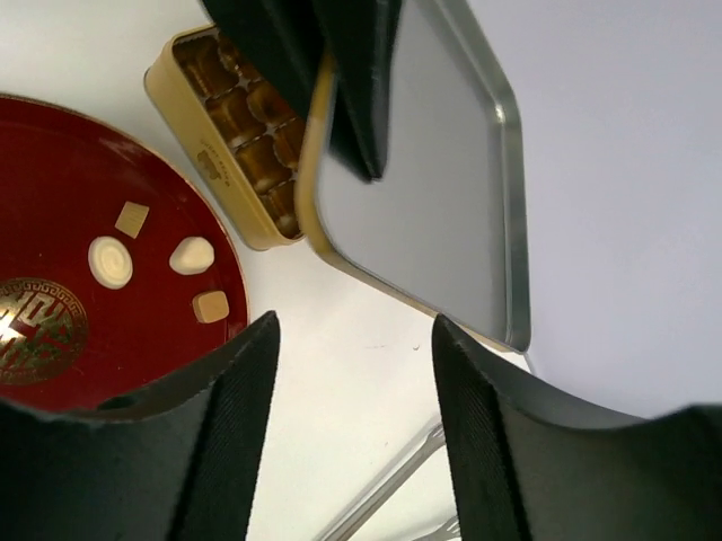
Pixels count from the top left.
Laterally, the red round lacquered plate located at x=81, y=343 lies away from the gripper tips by 19.7 cm to the left.
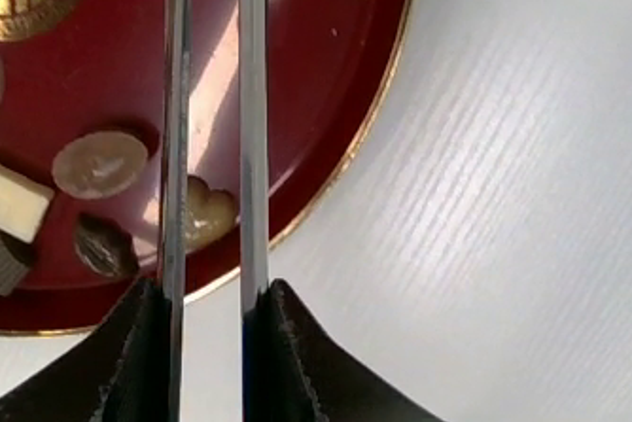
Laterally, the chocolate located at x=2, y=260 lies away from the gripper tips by 8.7 cm to the left.
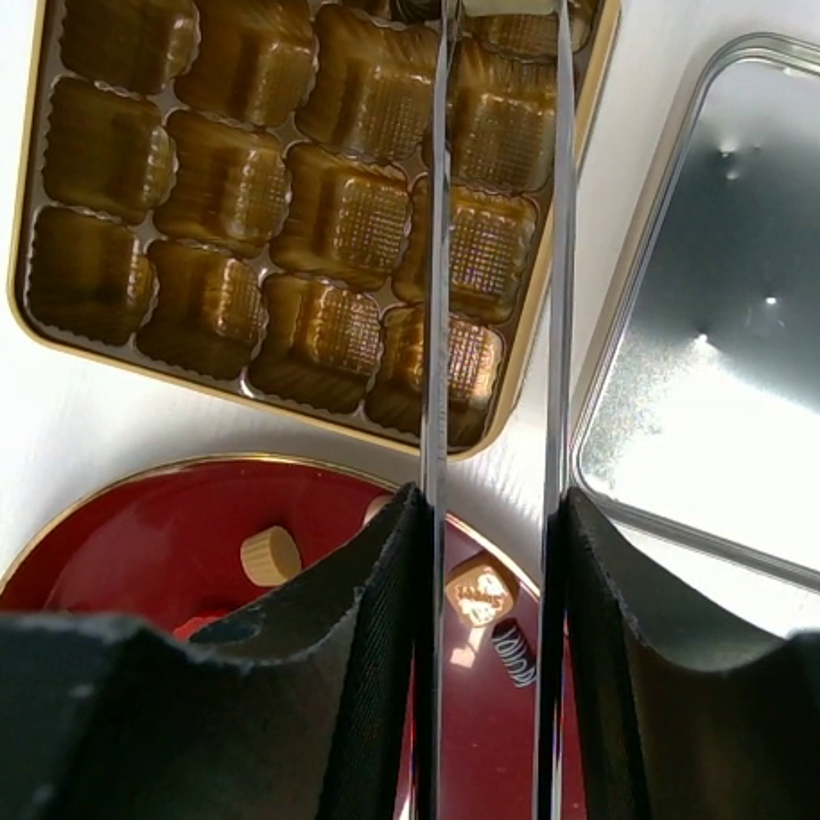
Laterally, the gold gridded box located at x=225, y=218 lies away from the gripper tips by 10.4 cm to the left.
